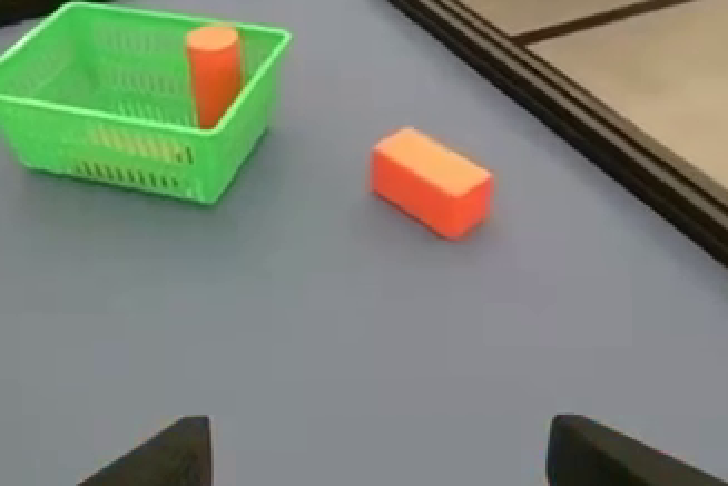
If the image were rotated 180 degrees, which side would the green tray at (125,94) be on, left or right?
right
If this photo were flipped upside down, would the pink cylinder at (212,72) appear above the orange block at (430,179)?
no
